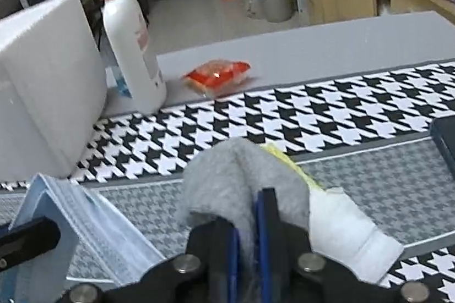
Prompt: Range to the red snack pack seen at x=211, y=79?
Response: 16 in

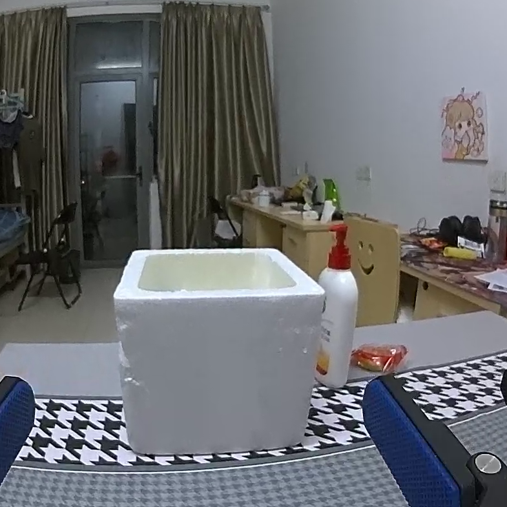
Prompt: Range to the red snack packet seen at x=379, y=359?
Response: 19 in

